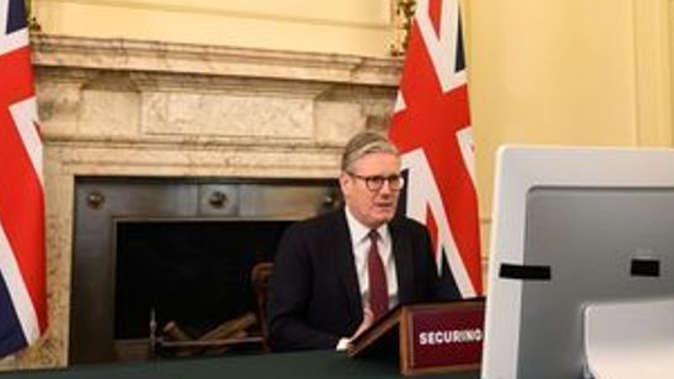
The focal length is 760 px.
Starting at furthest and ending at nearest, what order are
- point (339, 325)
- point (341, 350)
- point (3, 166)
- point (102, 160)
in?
point (102, 160) → point (3, 166) → point (339, 325) → point (341, 350)

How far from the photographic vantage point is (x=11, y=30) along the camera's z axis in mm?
2717

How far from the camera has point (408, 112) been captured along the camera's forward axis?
3215 mm

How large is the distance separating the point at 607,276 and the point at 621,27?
337 cm

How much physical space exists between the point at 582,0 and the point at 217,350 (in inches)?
102

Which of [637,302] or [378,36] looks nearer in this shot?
[637,302]

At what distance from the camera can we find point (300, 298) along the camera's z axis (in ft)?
6.53

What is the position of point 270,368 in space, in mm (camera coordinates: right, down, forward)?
(-120, 324, 1362)

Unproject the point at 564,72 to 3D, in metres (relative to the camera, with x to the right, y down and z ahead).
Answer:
(1.18, -0.61, 3.93)

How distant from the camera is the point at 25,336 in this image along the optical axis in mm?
2620

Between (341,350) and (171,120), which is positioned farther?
(171,120)

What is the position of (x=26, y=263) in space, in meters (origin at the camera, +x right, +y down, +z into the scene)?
(-1.08, 0.26, 2.65)

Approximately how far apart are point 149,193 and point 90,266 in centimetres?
40

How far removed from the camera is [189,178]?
10.9 feet

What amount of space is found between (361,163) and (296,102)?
4.25 feet

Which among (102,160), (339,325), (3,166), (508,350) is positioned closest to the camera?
(508,350)

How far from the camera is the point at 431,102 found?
3197 millimetres

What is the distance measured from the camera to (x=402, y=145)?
10.4ft

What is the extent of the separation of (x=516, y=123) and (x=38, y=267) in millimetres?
2357

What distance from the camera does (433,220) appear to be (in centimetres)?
312

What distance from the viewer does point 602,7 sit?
158 inches

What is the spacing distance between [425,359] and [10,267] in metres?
1.84
